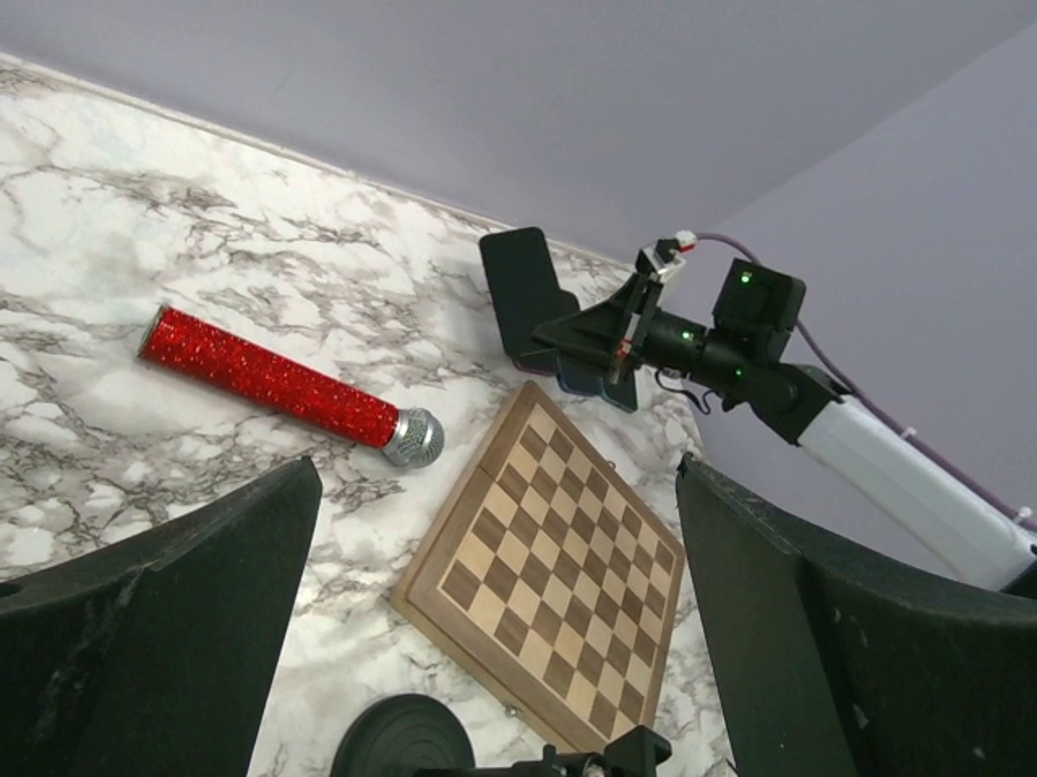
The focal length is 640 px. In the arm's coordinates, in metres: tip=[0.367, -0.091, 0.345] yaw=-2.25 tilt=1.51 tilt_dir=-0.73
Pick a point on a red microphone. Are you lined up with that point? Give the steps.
Red microphone: at (196, 348)
Spot straight below the gripper: (104, 682)
Offset right in the image ≈ -0.023 m (measured parallel to the ground, though from here the point appears right of the landing spot)
Offset up in the image ≈ 0.199 m
Image right, in the arm's axes = (cos(yaw), sin(yaw)) = (cos(-2.25), sin(-2.25)) = (-0.628, -0.778)
Image up, in the arm's axes = (-sin(yaw), cos(yaw)) = (0.778, -0.628)
Move = offset right × image right + offset up × image up = -0.023 × (-0.628, -0.778) + 0.199 × (0.778, -0.628) = (0.169, -0.107) m
Target = tip + move = (0.367, -0.091) + (0.169, -0.107) = (0.536, -0.198) m
Length of the move = √(0.169² + (-0.107)²) = 0.200 m
Lined up (within 0.02 m)? 0.200 ≥ 0.02, so no
